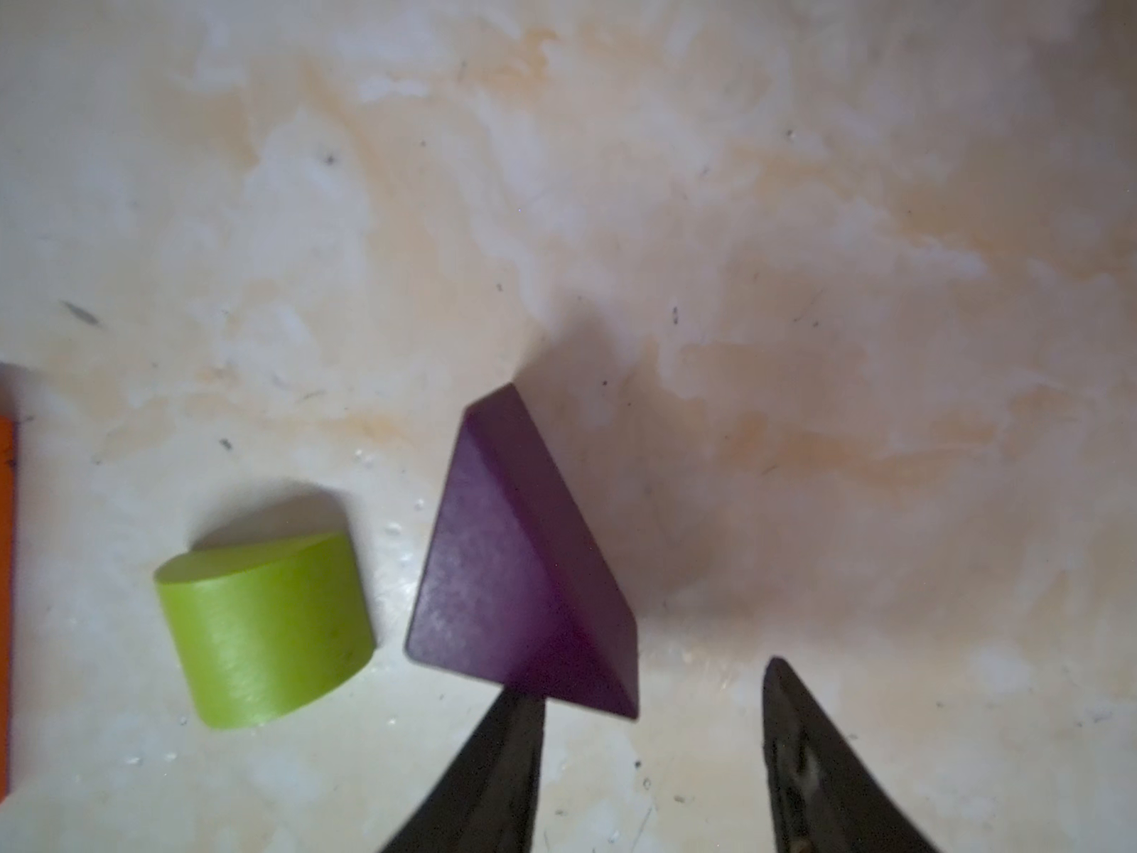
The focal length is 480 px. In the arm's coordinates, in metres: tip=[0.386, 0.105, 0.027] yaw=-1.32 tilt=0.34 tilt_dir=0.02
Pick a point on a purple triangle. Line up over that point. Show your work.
Purple triangle: pixel (519, 584)
Spot straight below the gripper: (642, 684)
Error right in the image: about -0.022 m
Error up in the image: about 0.027 m
Image right, in the arm's axes = (cos(yaw), sin(yaw)) = (cos(-1.32), sin(-1.32)) = (0.248, -0.969)
Image up, in the arm's axes = (-sin(yaw), cos(yaw)) = (0.969, 0.248)
Move = error right * image right + error up * image up = -0.022 * (0.248, -0.969) + 0.027 * (0.969, 0.248) = (0.021, 0.028) m
New position = tip + move = (0.386, 0.105) + (0.021, 0.028) = (0.407, 0.133) m
Length of the move = sqrt(0.021^2 + 0.028^2) = 0.035 m
Lined up to begin with (within 0.02 m)? 0.035 >= 0.02, so no
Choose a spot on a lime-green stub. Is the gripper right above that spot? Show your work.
Lime-green stub: pixel (269, 627)
Spot straight below the gripper: (642, 684)
Error right in the image: about -0.073 m
Error up in the image: about 0.014 m
Image right, in the arm's axes = (cos(yaw), sin(yaw)) = (cos(-1.32), sin(-1.32)) = (0.248, -0.969)
Image up, in the arm's axes = (-sin(yaw), cos(yaw)) = (0.969, 0.248)
Move = error right * image right + error up * image up = -0.073 * (0.248, -0.969) + 0.014 * (0.969, 0.248) = (-0.005, 0.074) m
New position = tip + move = (0.386, 0.105) + (-0.005, 0.074) = (0.381, 0.179) m
Length of the move = sqrt((-0.005)^2 + 0.074^2) = 0.074 m
Lined up (within 0.02 m)? 0.074 >= 0.02, so no
